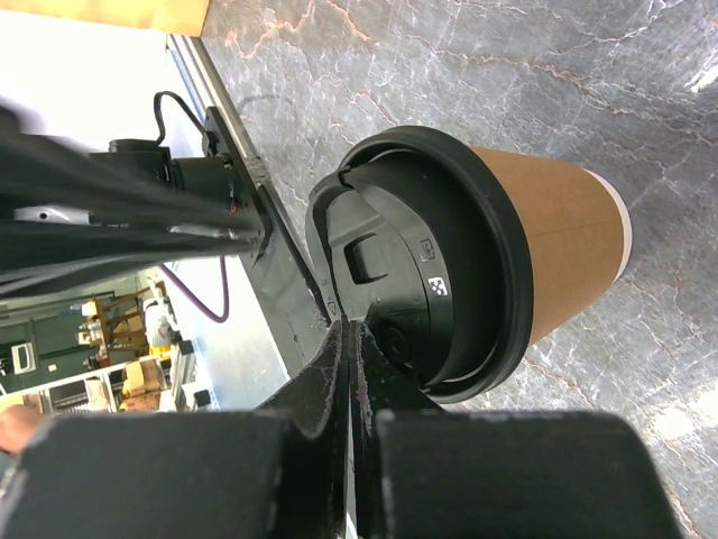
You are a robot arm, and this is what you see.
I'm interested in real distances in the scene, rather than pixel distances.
The spot at pixel (701, 295) and the spot at pixel (209, 74) sit about 54.5 cm from each other.
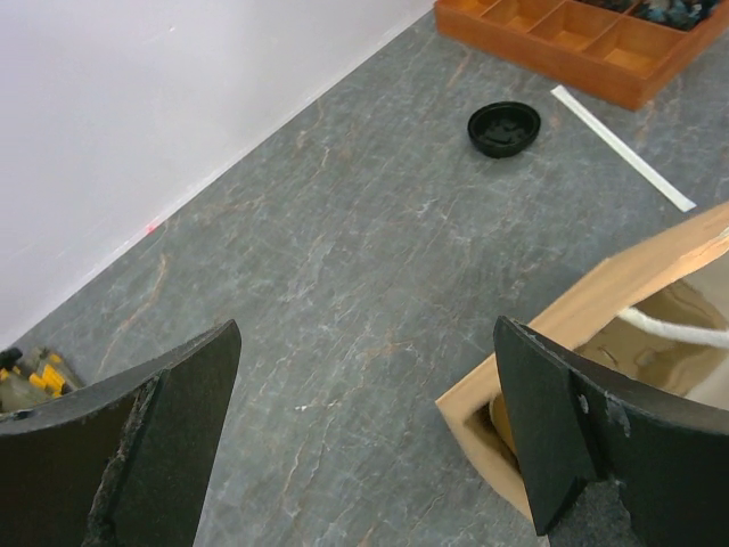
The spot at pixel (80, 247) and the spot at pixel (567, 376) sit about 70.6 cm from each other.
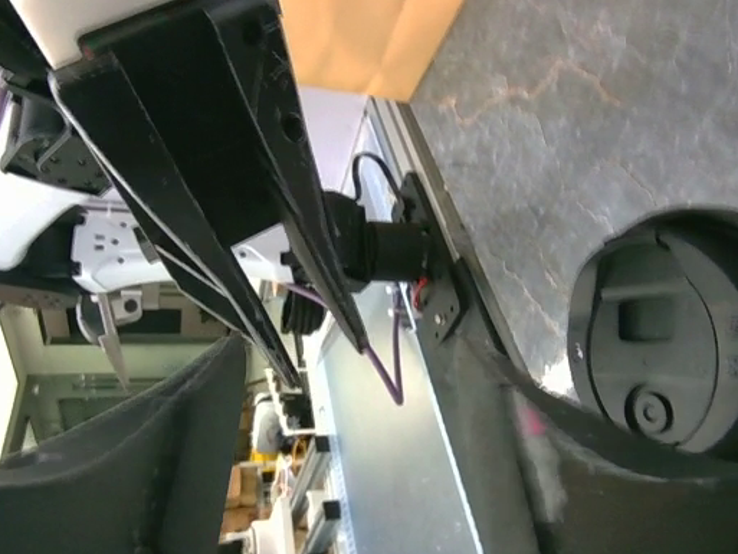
The spot at pixel (492, 91) and the spot at pixel (297, 297) sit about 57.1 cm from each other.
